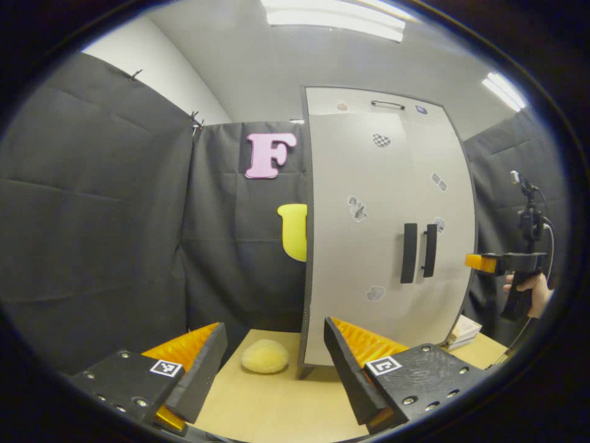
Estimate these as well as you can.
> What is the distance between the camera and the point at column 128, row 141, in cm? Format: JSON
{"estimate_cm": 52.9}
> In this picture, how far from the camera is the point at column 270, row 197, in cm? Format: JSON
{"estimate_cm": 87.1}
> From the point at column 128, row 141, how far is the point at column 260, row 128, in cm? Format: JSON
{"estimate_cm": 65.5}
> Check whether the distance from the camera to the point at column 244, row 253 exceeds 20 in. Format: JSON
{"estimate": true}
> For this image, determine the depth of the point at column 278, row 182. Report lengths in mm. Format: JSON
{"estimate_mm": 873}
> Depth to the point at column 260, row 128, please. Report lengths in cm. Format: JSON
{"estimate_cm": 90.7}
